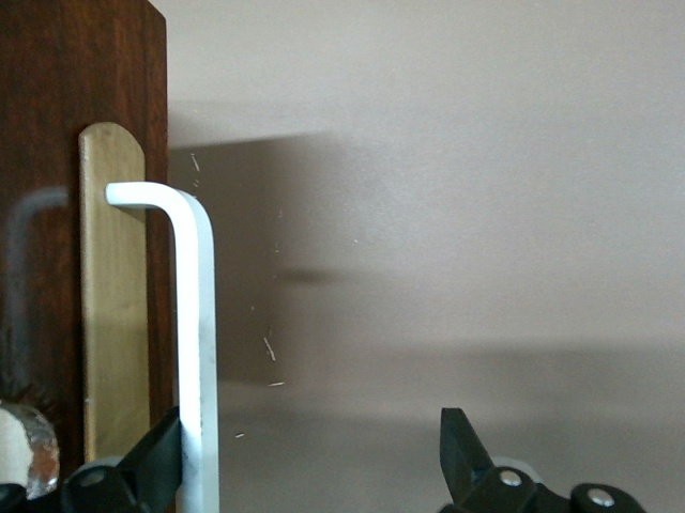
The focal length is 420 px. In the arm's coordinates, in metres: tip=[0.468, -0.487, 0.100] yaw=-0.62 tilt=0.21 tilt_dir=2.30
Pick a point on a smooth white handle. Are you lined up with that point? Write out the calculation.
Smooth white handle: at (188, 218)
Spot straight below the gripper: (365, 348)
Offset right in the image ≈ -0.033 m
Offset up in the image ≈ 0.079 m
Image right, in the arm's axes = (cos(yaw), sin(yaw)) = (cos(-0.62), sin(-0.62)) = (0.814, -0.581)
Image up, in the arm's axes = (-sin(yaw), cos(yaw)) = (0.581, 0.814)
Move = offset right × image right + offset up × image up = -0.033 × (0.814, -0.581) + 0.079 × (0.581, 0.814) = (0.019, 0.083) m
New position = tip + move = (0.468, -0.487) + (0.019, 0.083) = (0.487, -0.404) m
Length of the move = √(0.019² + 0.083²) = 0.085 m
Lined up (within 0.02 m)? 0.085 ≥ 0.02, so no
